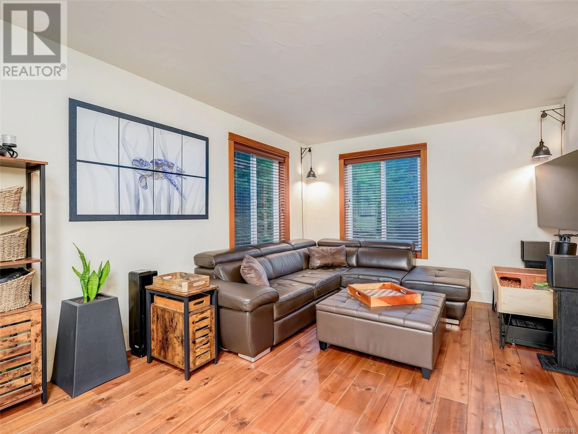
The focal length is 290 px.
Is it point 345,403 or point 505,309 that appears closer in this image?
point 345,403

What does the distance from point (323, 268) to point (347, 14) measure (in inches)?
126

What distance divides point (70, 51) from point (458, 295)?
4.33 meters

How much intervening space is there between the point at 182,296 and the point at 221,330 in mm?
582

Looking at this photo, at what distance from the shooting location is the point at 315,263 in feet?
14.3

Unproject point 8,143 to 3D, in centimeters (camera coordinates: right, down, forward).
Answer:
(-177, -47, 182)

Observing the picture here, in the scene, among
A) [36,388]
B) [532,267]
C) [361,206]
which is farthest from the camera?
[361,206]

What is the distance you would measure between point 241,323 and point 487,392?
1.87m

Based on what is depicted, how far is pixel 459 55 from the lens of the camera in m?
2.44

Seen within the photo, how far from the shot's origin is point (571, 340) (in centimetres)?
224

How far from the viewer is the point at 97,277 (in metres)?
2.19

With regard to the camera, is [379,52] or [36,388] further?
[379,52]

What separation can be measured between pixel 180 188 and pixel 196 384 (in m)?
1.91

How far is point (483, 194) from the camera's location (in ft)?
13.3

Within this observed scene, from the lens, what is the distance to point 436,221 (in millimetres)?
4391

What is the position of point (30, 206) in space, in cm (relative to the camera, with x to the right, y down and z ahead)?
(-184, -7, 205)

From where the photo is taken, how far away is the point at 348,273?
3965mm

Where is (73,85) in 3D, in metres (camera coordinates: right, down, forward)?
(-1.74, -1.06, 2.32)

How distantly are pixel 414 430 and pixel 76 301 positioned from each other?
96.8 inches

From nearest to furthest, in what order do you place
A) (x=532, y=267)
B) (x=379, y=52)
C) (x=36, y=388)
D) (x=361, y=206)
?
(x=36, y=388), (x=379, y=52), (x=532, y=267), (x=361, y=206)

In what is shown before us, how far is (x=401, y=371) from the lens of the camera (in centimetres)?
232

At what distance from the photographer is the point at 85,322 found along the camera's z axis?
2061 mm

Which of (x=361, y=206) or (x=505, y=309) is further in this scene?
(x=361, y=206)
